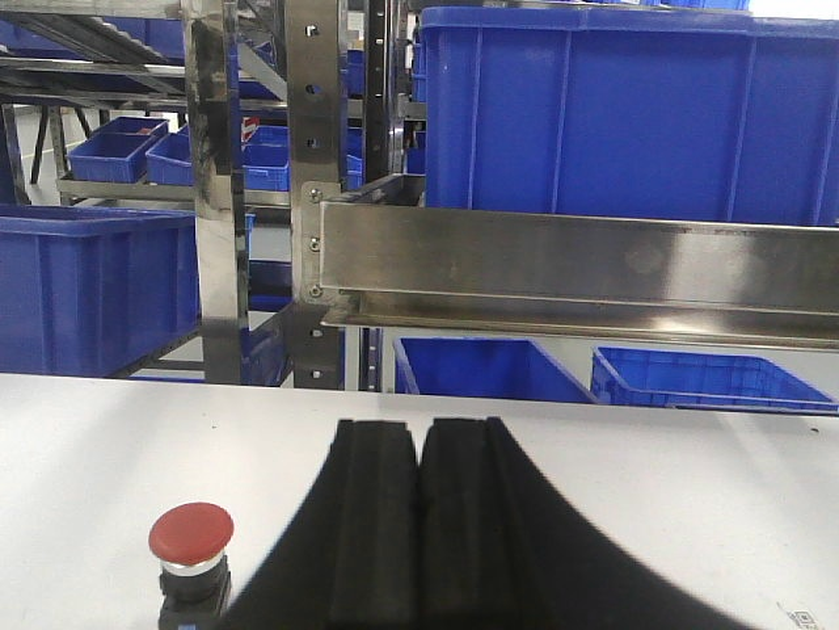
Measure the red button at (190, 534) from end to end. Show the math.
True size ≈ 3.8 cm
Edge pixels: (150, 534), (232, 534)
Size in the image = 232 - 150 = 82 px
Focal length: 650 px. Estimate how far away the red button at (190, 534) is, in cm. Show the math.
Distance = focal length · true size / size in the image = 650 · 3.8 / 82 = 30.1 cm
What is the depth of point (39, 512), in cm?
41.8
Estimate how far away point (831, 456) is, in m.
0.514
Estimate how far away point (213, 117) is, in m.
0.579
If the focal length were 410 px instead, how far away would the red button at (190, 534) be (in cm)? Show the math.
Distance = focal length · true size / size in the image = 410 · 3.8 / 82 = 19.0 cm
